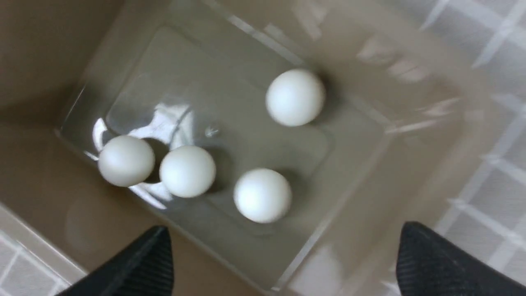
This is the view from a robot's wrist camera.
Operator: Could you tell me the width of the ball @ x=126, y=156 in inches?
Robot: 1.6
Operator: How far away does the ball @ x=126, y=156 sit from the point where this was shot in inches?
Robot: 11.1
